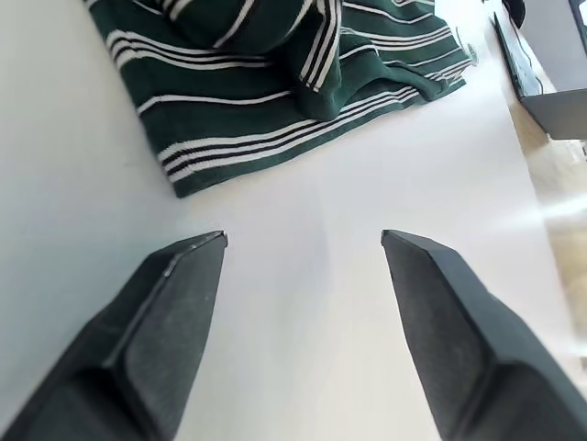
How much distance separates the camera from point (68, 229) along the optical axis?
0.081 m

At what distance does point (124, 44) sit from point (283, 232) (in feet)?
0.286

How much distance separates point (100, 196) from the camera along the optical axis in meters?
0.086

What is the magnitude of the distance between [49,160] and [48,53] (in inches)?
1.43

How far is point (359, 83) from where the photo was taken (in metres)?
0.169

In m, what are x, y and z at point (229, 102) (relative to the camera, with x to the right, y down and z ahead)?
(-0.026, -0.052, 0.111)

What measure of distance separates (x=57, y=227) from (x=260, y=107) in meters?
0.085

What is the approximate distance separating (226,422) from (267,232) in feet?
0.220

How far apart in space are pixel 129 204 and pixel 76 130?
0.091ft

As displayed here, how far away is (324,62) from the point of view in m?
0.123

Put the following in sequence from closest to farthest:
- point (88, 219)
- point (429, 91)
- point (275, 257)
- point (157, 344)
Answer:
1. point (157, 344)
2. point (88, 219)
3. point (275, 257)
4. point (429, 91)

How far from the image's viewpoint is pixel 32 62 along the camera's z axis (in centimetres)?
8.4

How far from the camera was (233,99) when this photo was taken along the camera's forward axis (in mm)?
112

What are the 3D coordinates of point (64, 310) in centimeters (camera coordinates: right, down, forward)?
(-6.4, 2.1, 7.6)

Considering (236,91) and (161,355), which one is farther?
(236,91)

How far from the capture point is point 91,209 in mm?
85

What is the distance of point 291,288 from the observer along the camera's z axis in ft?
0.383

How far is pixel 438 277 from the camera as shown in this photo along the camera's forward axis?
6.4 centimetres

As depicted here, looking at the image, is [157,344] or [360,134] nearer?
[157,344]

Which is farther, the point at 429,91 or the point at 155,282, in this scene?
the point at 429,91

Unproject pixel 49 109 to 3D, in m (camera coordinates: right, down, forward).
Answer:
(-0.076, -0.038, 0.084)

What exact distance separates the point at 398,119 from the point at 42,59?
0.646ft

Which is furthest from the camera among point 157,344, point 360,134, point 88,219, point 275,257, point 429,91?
point 429,91
